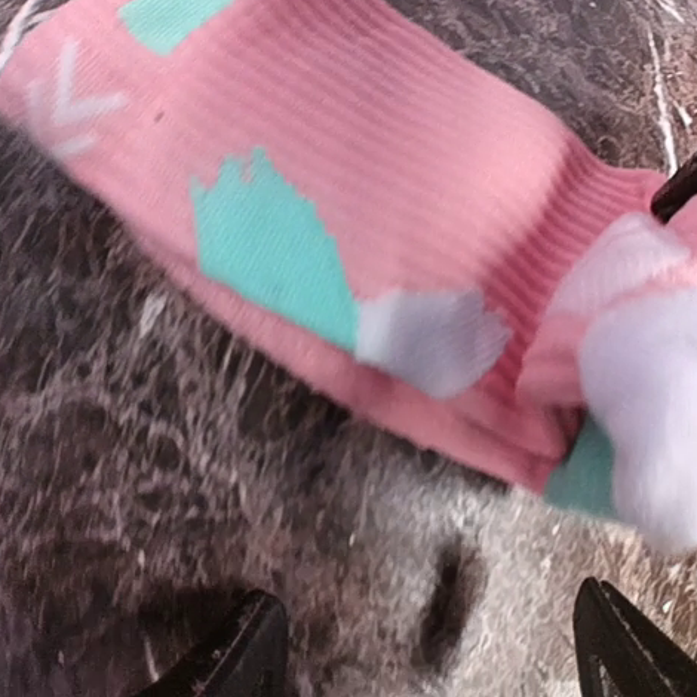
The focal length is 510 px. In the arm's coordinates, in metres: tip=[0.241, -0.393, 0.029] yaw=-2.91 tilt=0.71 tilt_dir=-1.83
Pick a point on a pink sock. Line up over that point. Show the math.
Pink sock: at (364, 202)
Where the gripper would land: (405, 594)
Error right in the picture ≈ -0.014 m
Error up in the picture ≈ 0.083 m
Picture right, in the arm's axes = (cos(yaw), sin(yaw)) = (cos(-2.91), sin(-2.91)) = (-0.973, -0.230)
Picture up, in the arm's axes = (-sin(yaw), cos(yaw)) = (0.230, -0.973)
Move = error right × picture right + error up × picture up = -0.014 × (-0.973, -0.230) + 0.083 × (0.230, -0.973) = (0.033, -0.078) m
Goal = tip + move = (0.241, -0.393) + (0.033, -0.078) = (0.274, -0.471) m
Distance to move = √(0.033² + (-0.078)²) = 0.085 m
Lined up before moving (within 0.02 m)? 0.085 ≥ 0.02, so no
